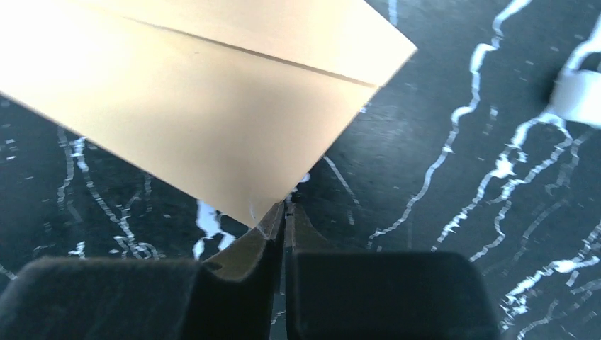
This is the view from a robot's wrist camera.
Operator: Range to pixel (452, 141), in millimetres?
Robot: Pixel (452, 141) sits about 132 mm away.
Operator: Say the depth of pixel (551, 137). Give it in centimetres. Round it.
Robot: That's 13 cm.
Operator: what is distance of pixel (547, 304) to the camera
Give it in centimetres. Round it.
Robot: It's roughly 18 cm from the lens.
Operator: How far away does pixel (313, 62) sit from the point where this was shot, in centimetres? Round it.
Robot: Roughly 12 cm.
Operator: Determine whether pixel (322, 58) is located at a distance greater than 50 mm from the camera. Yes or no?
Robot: Yes.
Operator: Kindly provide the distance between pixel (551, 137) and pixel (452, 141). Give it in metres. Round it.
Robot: Approximately 0.04 m.
